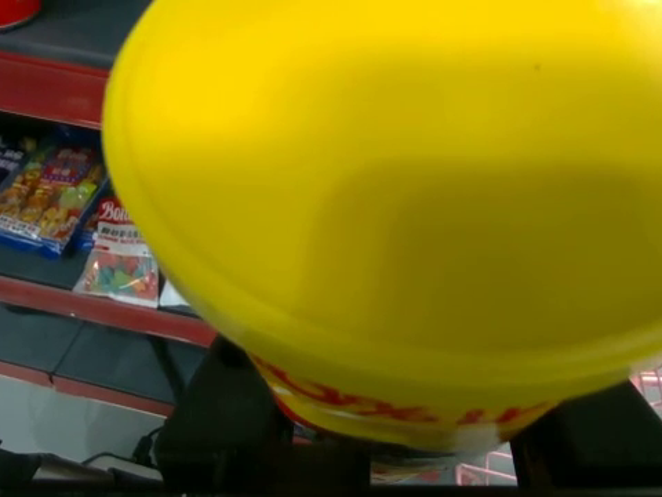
**What's the range from the camera to the spot at (x=112, y=308)?
a. 7 centimetres b. 32 centimetres c. 68 centimetres d. 15 centimetres**
c.

**What's the range from the camera to the spot at (x=153, y=326)?
a. 142 centimetres b. 68 centimetres**
b.

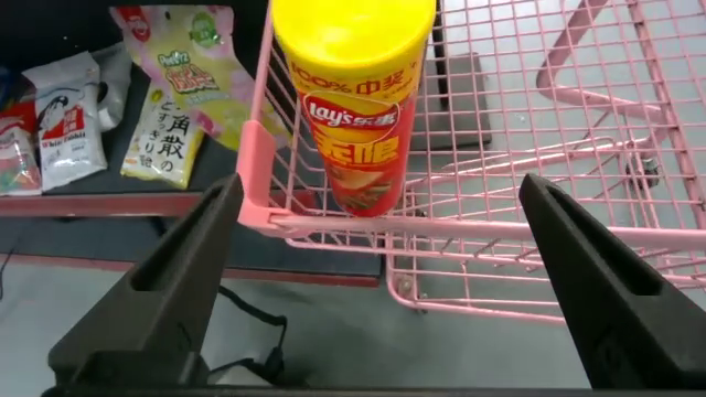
**What's the range from the camera to the cart seen at (x=462, y=228)?
a. 30 centimetres b. 45 centimetres c. 20 centimetres**
c.

**What's the range from the camera to the spot at (x=115, y=85)?
a. 63 centimetres b. 115 centimetres c. 208 centimetres d. 378 centimetres**
a.

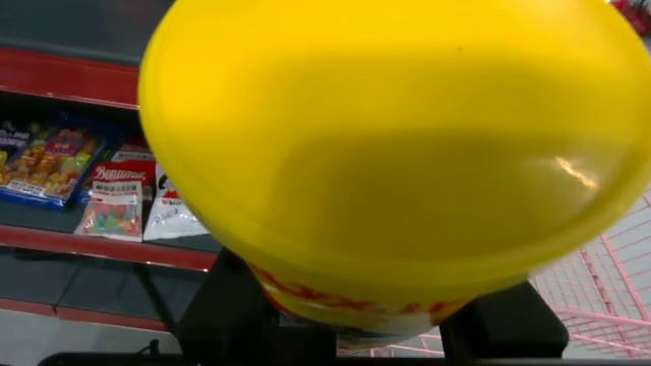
**What's the range from the camera to the spot at (x=98, y=69)?
a. 31 centimetres b. 15 centimetres c. 22 centimetres d. 43 centimetres**
a.

**What's the range from the camera to the spot at (x=42, y=243)?
a. 159 centimetres b. 102 centimetres c. 65 centimetres d. 42 centimetres**
c.

